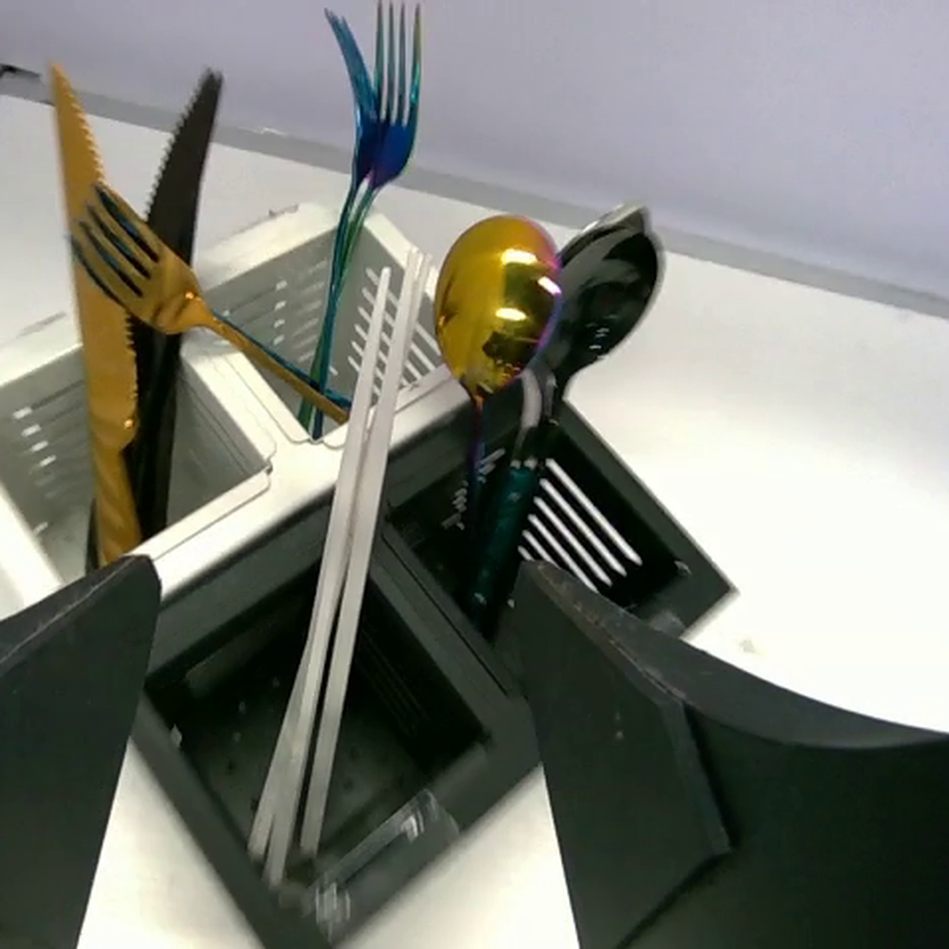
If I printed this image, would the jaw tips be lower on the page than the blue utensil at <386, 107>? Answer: yes
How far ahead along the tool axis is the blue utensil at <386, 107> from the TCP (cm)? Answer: 20.5 centimeters
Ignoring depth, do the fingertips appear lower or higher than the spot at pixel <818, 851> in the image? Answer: higher
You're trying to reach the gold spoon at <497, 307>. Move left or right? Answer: right
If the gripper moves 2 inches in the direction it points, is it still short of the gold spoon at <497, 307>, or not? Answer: yes
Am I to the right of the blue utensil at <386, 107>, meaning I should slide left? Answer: no
